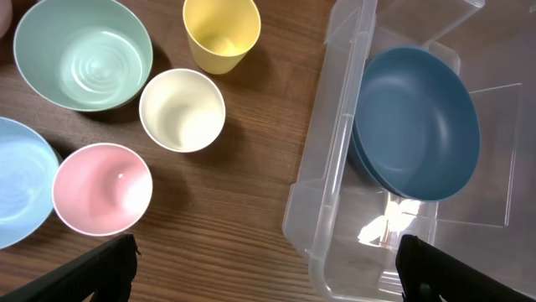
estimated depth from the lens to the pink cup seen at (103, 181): 29 cm
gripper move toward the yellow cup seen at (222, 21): left: 6 cm, then up: 7 cm, then forward: 29 cm
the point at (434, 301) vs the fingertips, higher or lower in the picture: lower
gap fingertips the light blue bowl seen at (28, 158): 32 cm
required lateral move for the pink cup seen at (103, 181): left
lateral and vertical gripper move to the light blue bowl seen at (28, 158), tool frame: left: 25 cm, then down: 6 cm
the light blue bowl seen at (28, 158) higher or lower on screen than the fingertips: higher
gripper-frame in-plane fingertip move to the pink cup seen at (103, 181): left: 18 cm, then down: 9 cm
